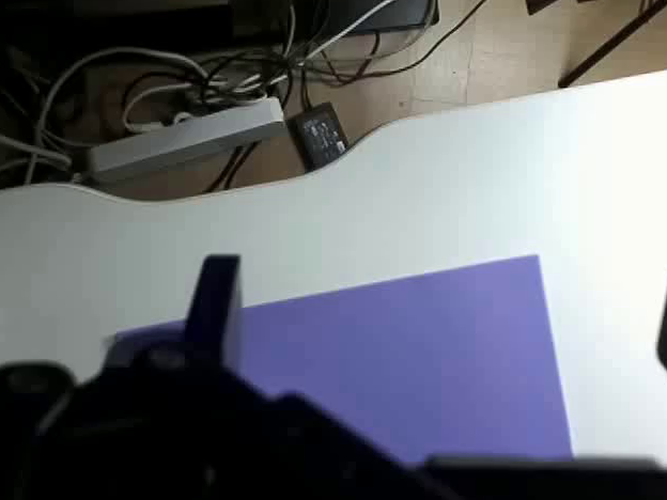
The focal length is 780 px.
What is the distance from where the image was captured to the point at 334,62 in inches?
55.84

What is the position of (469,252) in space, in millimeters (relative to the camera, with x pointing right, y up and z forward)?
(104, -1, 604)

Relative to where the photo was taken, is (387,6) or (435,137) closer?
(435,137)

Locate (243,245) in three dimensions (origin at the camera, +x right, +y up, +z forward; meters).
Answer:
(-0.067, 0.004, 0.581)

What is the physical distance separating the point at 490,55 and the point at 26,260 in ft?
3.641

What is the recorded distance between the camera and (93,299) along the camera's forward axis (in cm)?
57.2

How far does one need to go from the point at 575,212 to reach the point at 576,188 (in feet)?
0.060

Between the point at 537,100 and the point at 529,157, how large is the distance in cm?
4.4

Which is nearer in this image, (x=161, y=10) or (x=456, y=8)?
(x=161, y=10)

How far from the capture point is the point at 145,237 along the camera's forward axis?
0.571 meters

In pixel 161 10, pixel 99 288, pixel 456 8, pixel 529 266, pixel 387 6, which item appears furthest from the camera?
pixel 456 8

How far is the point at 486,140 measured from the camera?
0.596 m

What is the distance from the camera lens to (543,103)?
598 mm

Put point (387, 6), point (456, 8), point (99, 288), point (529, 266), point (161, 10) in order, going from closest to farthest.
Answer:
point (99, 288) < point (529, 266) < point (161, 10) < point (387, 6) < point (456, 8)

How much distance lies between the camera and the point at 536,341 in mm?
619

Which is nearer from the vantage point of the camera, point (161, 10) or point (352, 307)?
point (352, 307)

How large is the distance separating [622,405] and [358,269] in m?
0.238

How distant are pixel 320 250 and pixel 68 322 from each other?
19.1cm

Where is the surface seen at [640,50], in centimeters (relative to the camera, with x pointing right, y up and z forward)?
(59.7, 38.9, 152.3)

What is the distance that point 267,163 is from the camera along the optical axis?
678mm

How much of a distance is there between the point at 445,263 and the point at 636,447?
215 millimetres

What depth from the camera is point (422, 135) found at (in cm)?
58.9

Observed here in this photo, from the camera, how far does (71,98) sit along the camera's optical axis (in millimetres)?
1274
